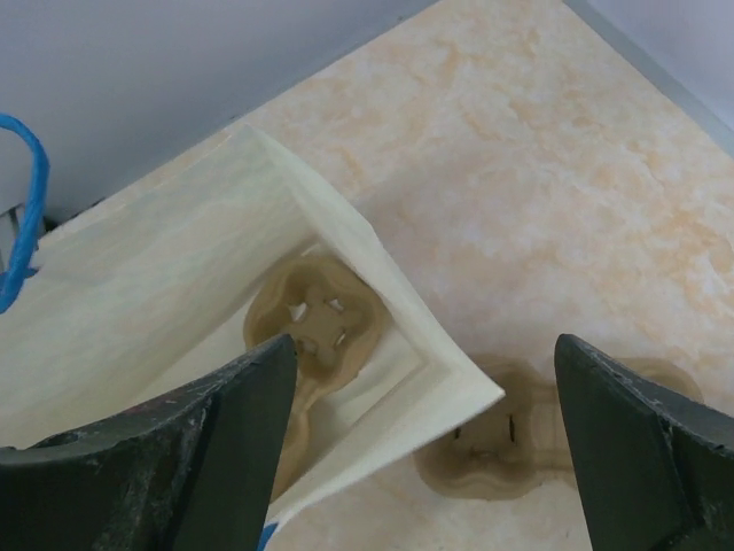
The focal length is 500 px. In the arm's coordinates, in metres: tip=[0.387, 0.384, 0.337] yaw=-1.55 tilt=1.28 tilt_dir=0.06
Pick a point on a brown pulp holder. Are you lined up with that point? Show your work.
Brown pulp holder: at (314, 303)
Spot straight below the gripper: (475, 439)
Gap right in the picture ~ -0.136 m
Gap up in the picture ~ 0.113 m
Picture right, in the arm's axes = (cos(yaw), sin(yaw)) = (cos(-1.55), sin(-1.55)) = (0.021, -1.000)
Picture up, in the arm's axes = (-sin(yaw), cos(yaw)) = (1.000, 0.021)
Move = gap right * picture right + gap up * picture up = -0.136 * (0.021, -1.000) + 0.113 * (1.000, 0.021) = (0.110, 0.138) m
New position = tip + move = (0.387, 0.384) + (0.110, 0.138) = (0.497, 0.522) m
Length of the move = sqrt(0.110**2 + 0.138**2) = 0.176 m
Lined up (within 0.02 m)? 0.176 >= 0.02, so no
